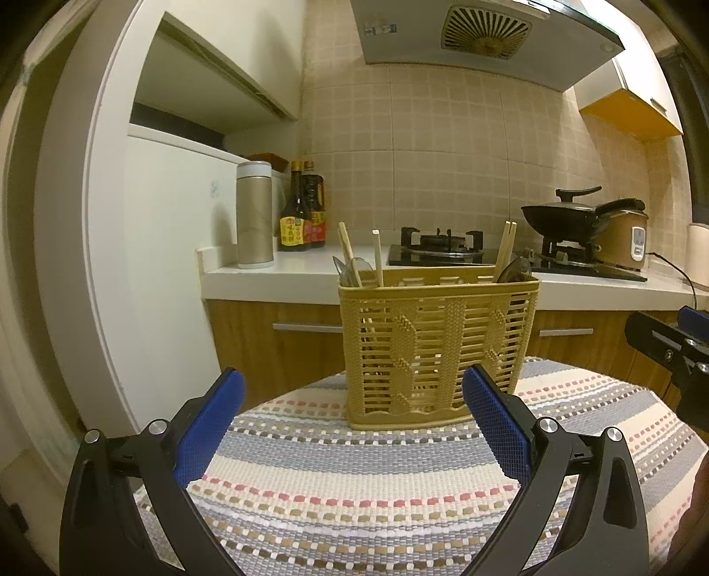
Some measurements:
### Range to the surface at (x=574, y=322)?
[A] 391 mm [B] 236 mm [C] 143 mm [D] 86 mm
A

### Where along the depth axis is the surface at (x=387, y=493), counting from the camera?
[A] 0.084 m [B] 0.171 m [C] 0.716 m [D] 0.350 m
B

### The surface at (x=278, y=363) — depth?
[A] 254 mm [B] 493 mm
B

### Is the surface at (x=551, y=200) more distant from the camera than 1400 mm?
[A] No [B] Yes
A

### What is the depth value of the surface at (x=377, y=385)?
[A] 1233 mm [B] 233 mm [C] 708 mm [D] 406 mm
B

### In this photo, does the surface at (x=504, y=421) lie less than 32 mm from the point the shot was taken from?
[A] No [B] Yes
A

